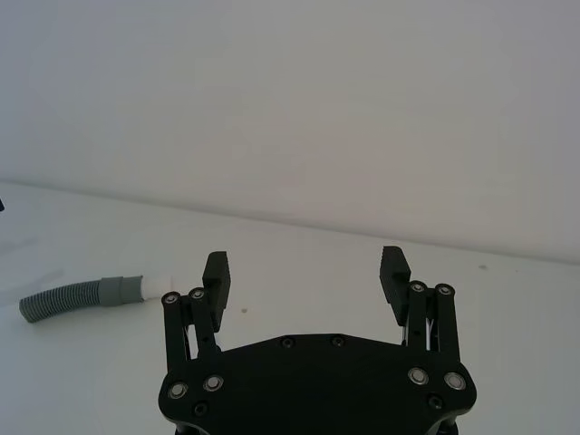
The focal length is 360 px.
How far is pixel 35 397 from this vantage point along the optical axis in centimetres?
25.0

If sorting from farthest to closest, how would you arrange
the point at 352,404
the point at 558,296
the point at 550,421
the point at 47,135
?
the point at 47,135 → the point at 558,296 → the point at 550,421 → the point at 352,404

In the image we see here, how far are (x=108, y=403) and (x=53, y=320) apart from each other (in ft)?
0.345

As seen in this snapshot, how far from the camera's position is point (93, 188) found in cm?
51.2

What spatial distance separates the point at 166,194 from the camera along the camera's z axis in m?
0.480

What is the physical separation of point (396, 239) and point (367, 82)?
0.609ft

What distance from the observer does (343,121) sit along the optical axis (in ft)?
1.213

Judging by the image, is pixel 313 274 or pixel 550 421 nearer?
pixel 550 421

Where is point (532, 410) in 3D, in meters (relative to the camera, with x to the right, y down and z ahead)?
(0.176, 0.141, 0.258)

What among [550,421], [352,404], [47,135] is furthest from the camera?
[47,135]

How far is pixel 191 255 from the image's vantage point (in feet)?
1.265

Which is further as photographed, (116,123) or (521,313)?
(116,123)

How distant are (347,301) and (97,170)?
391 millimetres

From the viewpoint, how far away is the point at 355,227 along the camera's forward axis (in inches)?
17.08

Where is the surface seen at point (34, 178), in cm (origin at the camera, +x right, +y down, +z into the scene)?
(-38.4, -5.9, 52.7)

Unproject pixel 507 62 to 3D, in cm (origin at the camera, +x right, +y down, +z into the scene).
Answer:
(18.6, -13.3, 30.3)

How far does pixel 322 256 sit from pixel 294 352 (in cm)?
28.3

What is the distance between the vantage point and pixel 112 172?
492 millimetres

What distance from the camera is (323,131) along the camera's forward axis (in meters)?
0.382

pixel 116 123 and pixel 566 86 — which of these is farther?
pixel 116 123

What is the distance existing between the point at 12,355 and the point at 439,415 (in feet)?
1.055

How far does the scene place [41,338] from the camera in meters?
0.290

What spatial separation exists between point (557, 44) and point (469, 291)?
0.229m
